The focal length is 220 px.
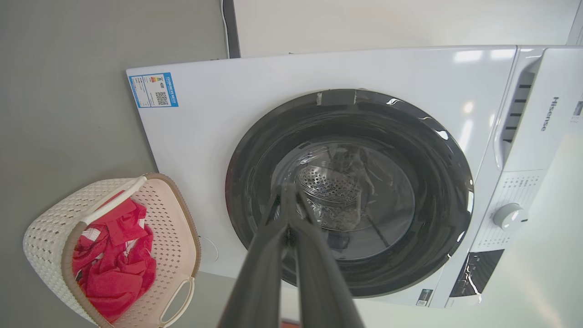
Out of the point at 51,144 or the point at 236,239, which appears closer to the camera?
the point at 51,144

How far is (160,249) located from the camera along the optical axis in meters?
0.576

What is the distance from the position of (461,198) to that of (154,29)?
32.45 inches

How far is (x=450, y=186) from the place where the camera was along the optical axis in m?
0.406

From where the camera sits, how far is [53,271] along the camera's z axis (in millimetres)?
305

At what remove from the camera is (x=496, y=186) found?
44.2cm

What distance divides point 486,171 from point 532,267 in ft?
1.122

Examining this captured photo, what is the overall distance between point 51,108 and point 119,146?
0.152 metres

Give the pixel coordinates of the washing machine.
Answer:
(195, 151)

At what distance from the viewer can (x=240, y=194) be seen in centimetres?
55.4

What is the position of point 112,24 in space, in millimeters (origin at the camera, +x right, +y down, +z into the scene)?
(-398, -336, 471)

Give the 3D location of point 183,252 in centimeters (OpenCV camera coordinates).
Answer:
(-28.2, 20.5, 57.9)

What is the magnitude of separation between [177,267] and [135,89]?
0.457 m

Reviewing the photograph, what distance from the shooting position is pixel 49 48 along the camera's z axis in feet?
1.202

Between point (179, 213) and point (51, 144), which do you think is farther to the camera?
point (179, 213)

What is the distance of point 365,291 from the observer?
51.5 cm

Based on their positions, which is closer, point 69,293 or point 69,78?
point 69,293

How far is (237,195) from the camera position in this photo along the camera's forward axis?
0.556 meters
